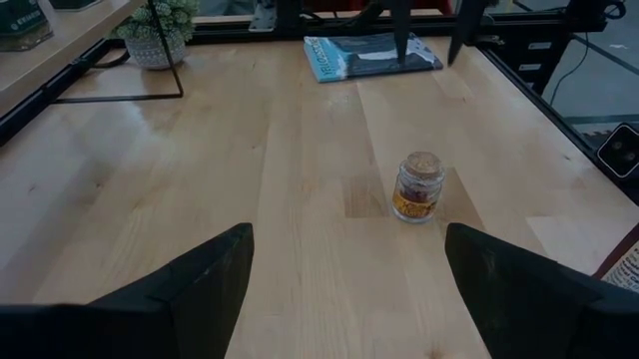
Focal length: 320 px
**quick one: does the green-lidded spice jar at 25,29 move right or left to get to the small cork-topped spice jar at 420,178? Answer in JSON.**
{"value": "right"}

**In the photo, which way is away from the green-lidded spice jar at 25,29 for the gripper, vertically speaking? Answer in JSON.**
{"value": "down"}

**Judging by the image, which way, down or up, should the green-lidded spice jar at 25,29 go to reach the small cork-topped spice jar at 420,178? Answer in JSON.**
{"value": "down"}

